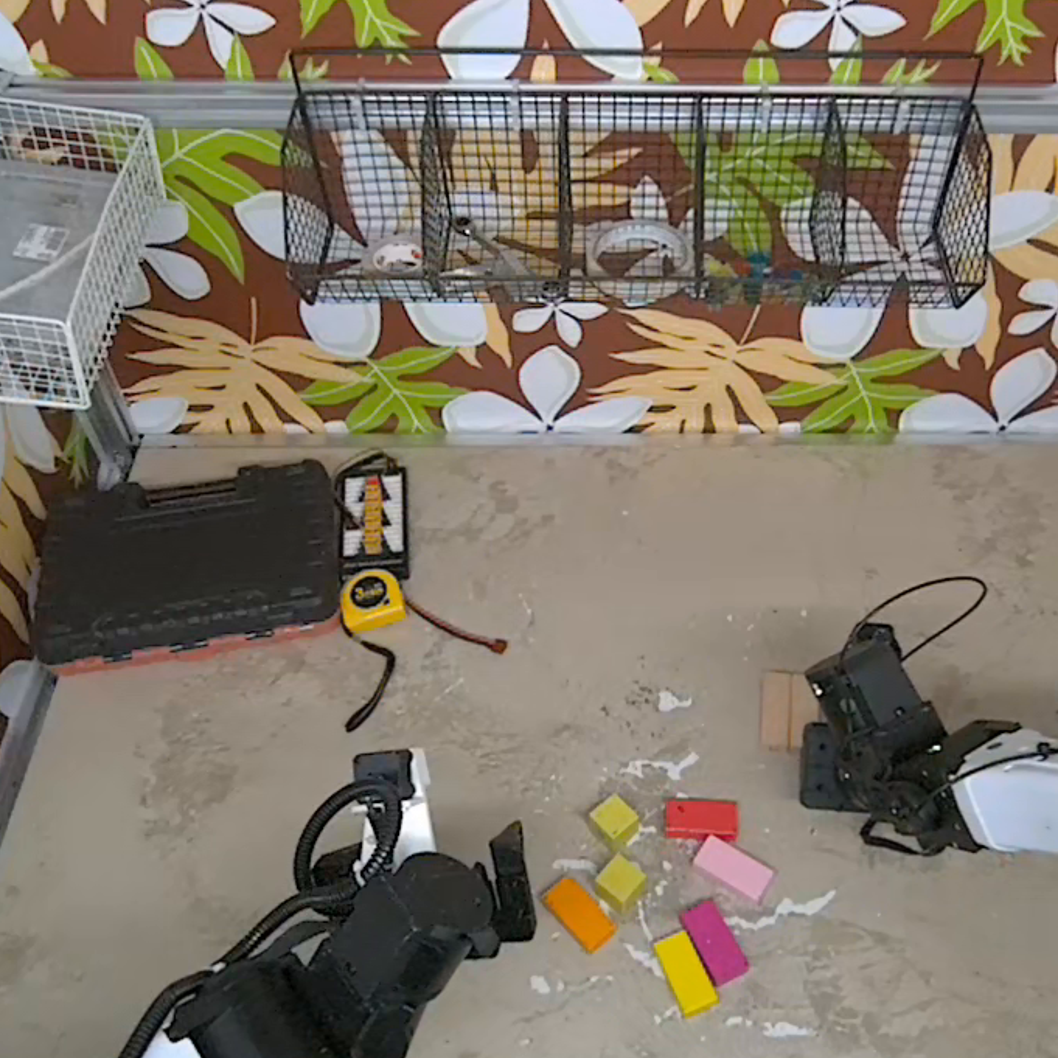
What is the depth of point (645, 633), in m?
1.071
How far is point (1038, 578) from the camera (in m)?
1.123
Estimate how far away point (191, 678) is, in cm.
104.4
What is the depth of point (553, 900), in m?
0.900
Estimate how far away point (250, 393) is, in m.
1.223
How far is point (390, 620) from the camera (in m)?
1.067
